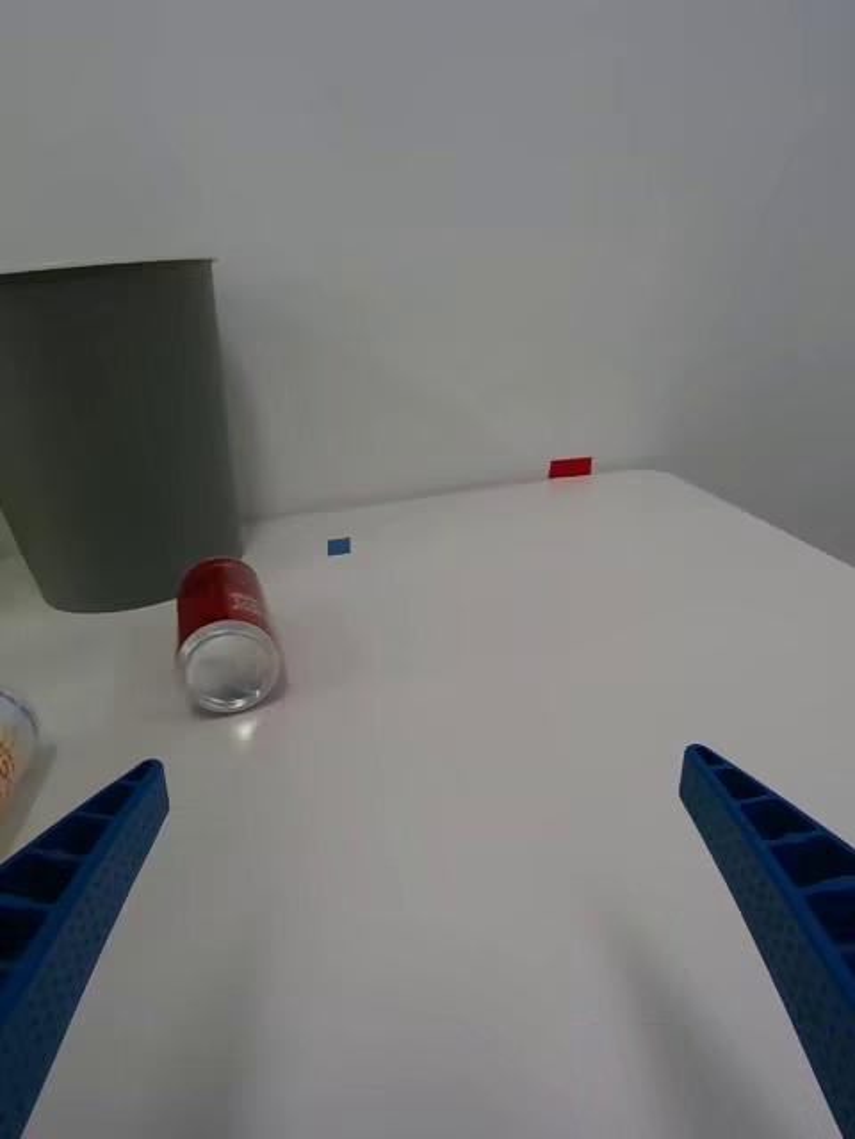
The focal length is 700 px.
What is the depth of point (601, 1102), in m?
0.181
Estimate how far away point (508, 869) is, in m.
0.256
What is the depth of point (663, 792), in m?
0.285
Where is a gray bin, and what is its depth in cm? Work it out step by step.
Position in the image: (114, 447)
Edge pixels: (97, 265), (128, 609)
Size in pixels = sqrt((128 - 97)^2 + (609 - 265)^2) = 345 px
Physical size ≈ 23.3 cm
Distance from the camera = focal length * physical size / size in pixels = 700 * 23.3 / 345 = 47.3 cm
